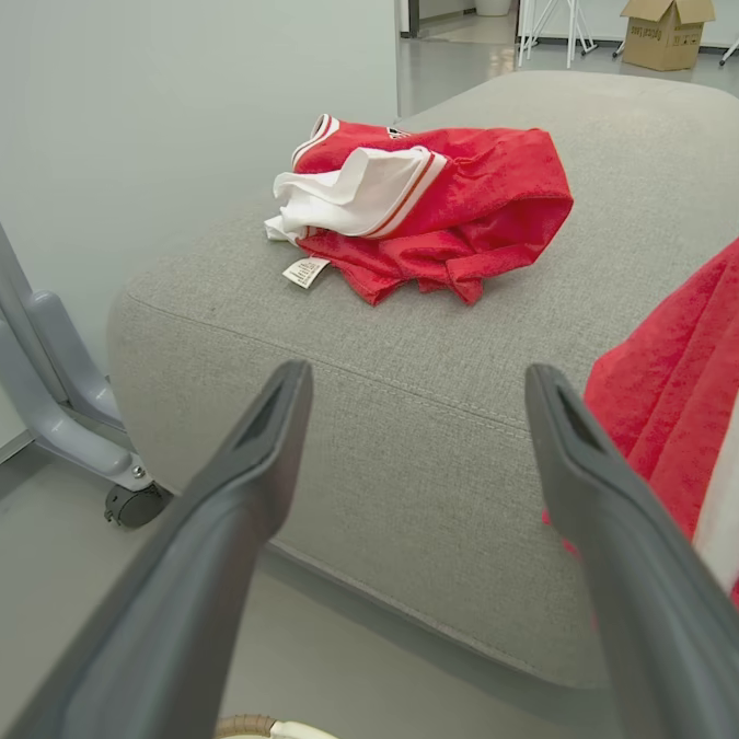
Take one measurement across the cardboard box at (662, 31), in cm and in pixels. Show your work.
Actual span ≈ 39.5 cm
Edge pixels: (627, 28), (702, 36)
Apparent span = √((702 - 627)² + (36 - 28)²) = 75 px
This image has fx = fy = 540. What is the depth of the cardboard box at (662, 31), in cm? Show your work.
Distance = focal length × actual span / apparent span = 540 × 39.5 / 75 = 284.4 cm
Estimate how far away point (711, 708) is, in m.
0.051
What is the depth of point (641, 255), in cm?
45.0
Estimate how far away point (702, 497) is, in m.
0.205
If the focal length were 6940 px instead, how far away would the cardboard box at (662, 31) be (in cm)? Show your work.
Distance = focal length × actual span / apparent span = 6940 × 39.5 / 75 = 3655.1 cm
